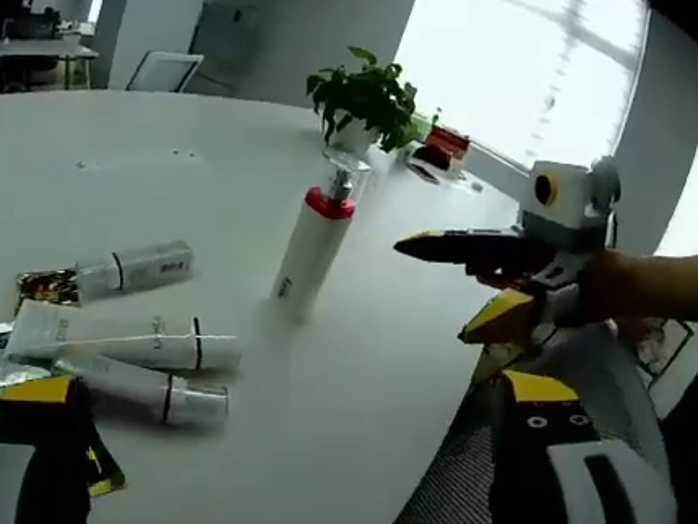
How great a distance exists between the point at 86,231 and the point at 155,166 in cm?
23.3

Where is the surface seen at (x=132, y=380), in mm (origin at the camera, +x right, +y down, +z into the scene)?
(-136, 82, 182)

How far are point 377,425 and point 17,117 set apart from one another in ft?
2.854

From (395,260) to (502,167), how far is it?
2.065 metres

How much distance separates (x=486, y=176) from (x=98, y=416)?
252.3 cm

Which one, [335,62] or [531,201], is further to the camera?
[335,62]

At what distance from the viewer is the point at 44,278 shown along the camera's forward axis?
0.227 meters

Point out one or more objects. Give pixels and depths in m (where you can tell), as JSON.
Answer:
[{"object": "white pump bottle", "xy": [307, 250], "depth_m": 0.306}, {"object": "potted plant", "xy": [364, 104], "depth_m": 0.950}, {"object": "green sachet", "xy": [10, 388]}]

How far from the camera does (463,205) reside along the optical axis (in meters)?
1.103

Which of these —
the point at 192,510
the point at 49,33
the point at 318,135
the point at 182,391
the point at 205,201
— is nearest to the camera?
the point at 192,510

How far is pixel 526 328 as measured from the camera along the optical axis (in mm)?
193

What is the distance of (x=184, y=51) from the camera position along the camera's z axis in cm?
237.9

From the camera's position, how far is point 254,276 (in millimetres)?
379

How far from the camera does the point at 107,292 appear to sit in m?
0.261

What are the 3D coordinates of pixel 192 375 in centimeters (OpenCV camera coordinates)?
(-12.0, 9.4, 24.2)

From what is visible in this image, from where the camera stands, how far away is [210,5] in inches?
112.10

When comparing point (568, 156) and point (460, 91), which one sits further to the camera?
point (460, 91)

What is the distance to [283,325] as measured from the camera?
336 millimetres
